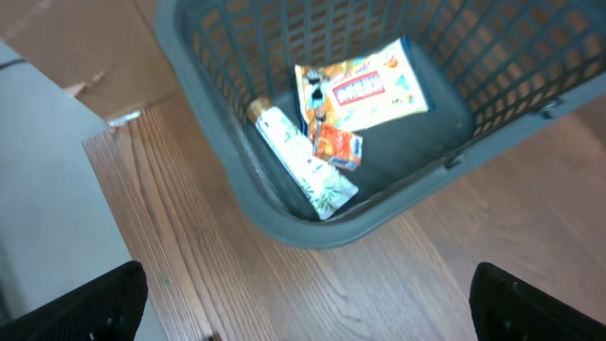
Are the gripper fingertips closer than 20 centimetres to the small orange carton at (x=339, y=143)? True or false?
False.
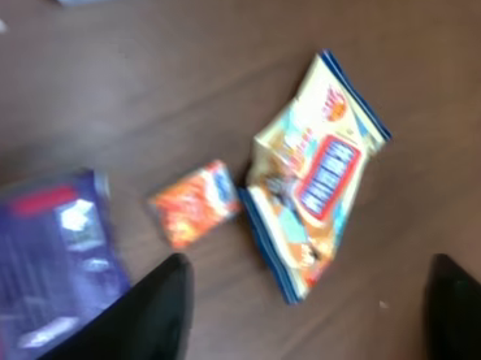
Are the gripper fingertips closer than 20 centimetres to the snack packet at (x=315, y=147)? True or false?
False.
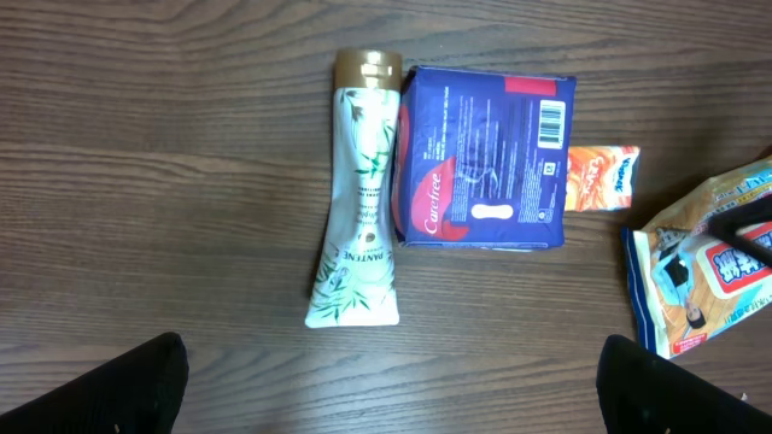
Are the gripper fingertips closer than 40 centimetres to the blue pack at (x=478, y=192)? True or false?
True.
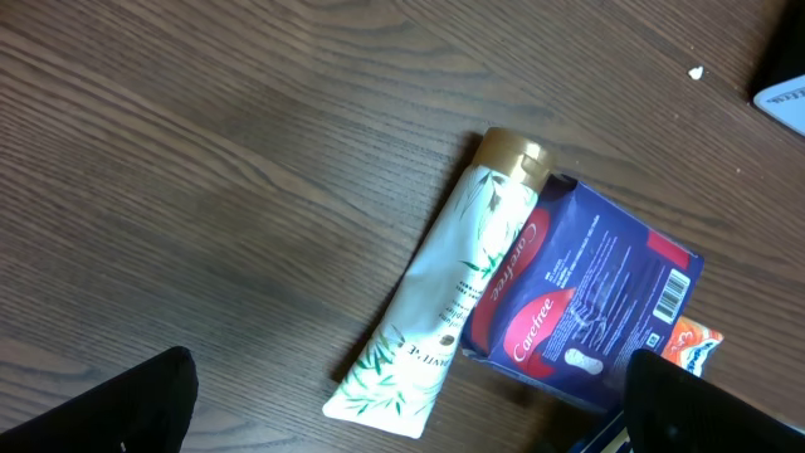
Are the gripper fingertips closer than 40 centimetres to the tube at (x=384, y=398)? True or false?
True.
